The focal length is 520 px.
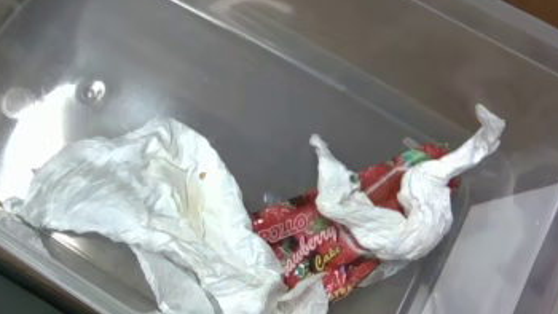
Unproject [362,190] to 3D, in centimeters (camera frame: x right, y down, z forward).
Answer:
(4.1, 1.7, 27.5)

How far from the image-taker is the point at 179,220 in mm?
241

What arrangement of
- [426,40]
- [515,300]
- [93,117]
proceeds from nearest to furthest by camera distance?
[515,300] → [426,40] → [93,117]

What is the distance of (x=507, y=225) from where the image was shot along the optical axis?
24.3 cm

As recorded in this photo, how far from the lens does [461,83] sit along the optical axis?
271 mm

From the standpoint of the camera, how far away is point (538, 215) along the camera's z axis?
0.22 m

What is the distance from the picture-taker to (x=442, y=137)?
1.031 ft

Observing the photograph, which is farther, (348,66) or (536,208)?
(348,66)

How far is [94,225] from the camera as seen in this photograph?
0.813 ft

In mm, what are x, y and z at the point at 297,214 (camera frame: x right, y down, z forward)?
(8, 30, 270)

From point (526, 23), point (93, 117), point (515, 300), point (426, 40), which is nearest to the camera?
point (515, 300)

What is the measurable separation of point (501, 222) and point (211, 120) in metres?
0.15

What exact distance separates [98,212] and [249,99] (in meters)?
0.11

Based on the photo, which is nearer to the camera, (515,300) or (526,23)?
(515,300)

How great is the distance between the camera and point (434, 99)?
29.9cm

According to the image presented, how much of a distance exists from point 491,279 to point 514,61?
9.3 centimetres

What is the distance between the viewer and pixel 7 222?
25.1 centimetres

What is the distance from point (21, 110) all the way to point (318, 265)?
18.7cm

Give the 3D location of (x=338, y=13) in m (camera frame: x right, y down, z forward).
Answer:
(0.029, -0.073, 0.272)

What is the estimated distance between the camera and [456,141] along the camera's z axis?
311 millimetres

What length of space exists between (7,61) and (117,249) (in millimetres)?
134

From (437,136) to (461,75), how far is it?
5.6cm
